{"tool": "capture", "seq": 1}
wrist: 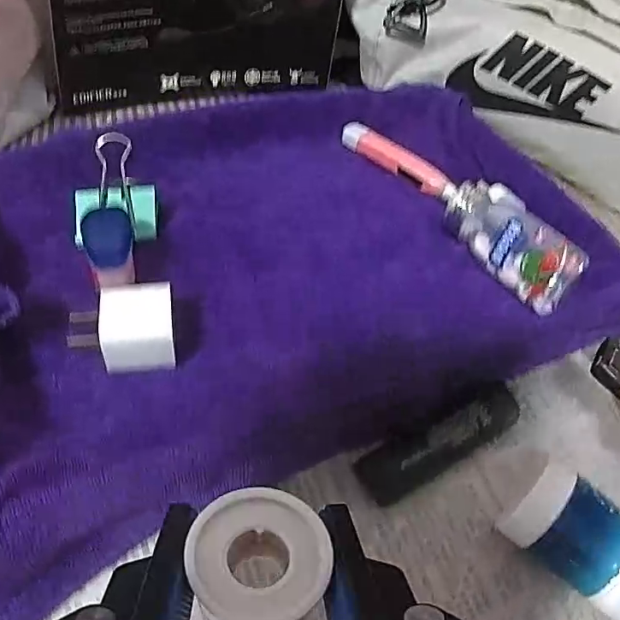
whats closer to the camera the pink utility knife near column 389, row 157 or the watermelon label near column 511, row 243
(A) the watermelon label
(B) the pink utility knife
(A)
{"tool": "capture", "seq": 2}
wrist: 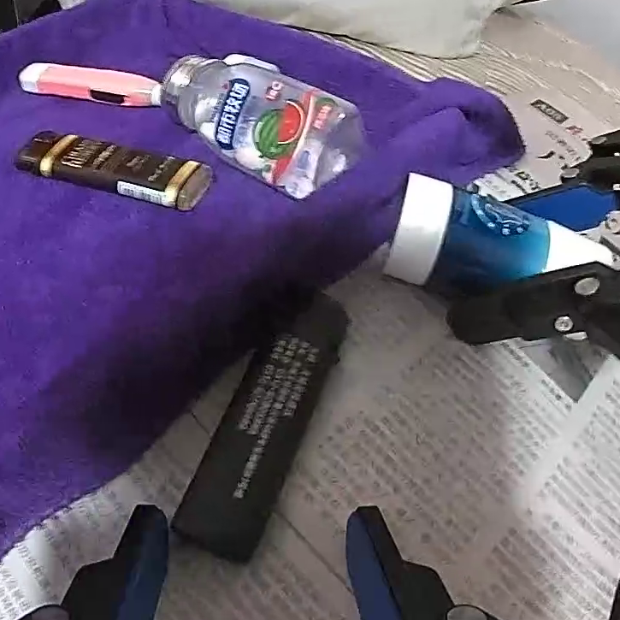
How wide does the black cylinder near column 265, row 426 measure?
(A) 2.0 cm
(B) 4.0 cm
(A)
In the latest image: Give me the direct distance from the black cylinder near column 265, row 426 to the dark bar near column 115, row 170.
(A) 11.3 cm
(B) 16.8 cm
(A)
